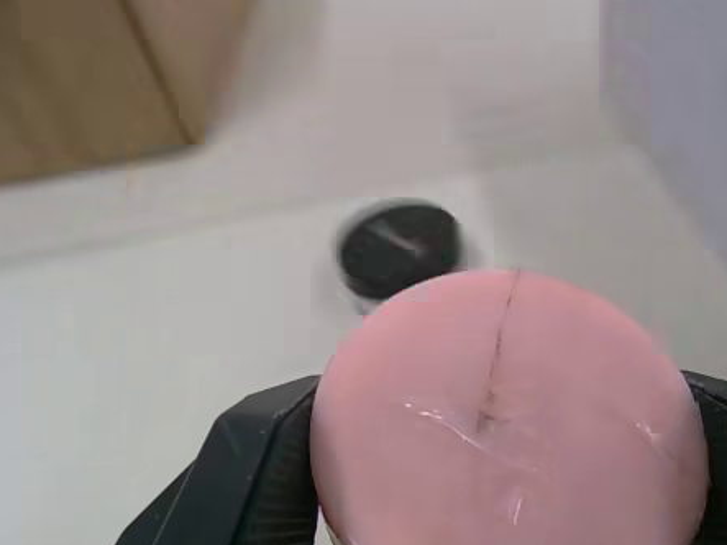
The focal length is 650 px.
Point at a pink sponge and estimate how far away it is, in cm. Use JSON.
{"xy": [509, 450], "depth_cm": 7.9}
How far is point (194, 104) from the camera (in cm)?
40.2
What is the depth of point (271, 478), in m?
0.069
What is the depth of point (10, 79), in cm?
35.6
